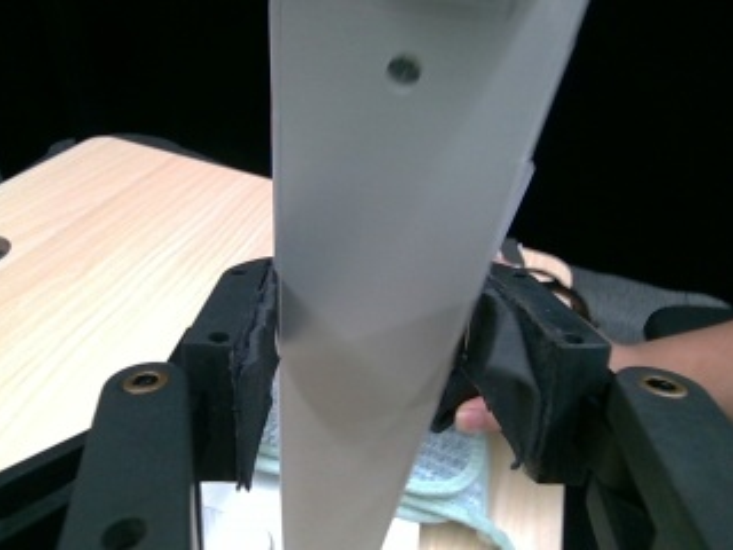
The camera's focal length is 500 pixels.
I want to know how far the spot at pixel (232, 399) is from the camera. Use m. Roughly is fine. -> approx. 0.07 meters
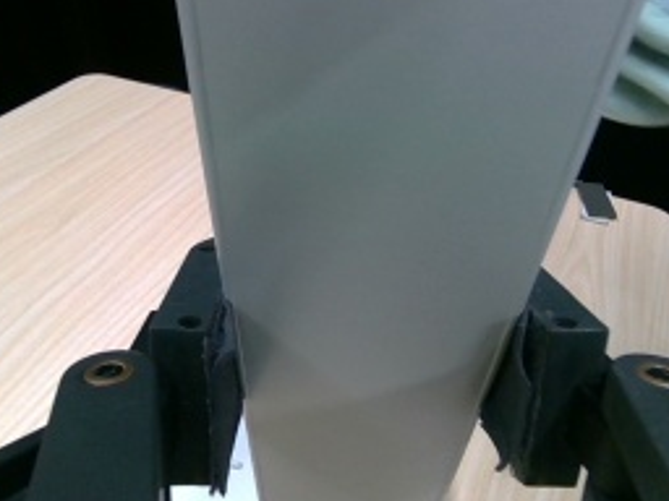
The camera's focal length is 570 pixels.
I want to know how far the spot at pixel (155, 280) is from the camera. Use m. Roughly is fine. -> approx. 0.37 meters
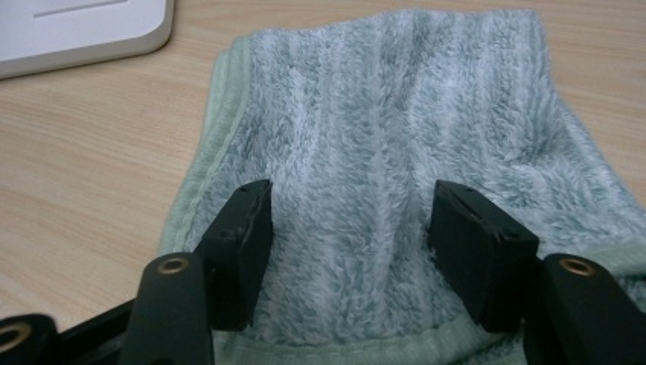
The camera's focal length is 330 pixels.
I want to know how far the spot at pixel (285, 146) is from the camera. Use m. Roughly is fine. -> approx. 0.12 meters
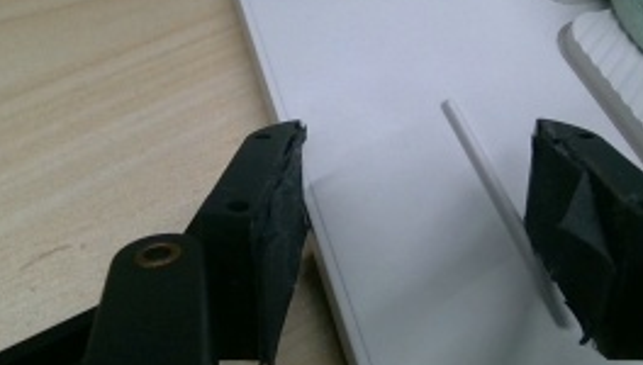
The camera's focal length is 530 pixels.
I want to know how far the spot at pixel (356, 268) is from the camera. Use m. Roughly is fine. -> approx. 0.09 meters
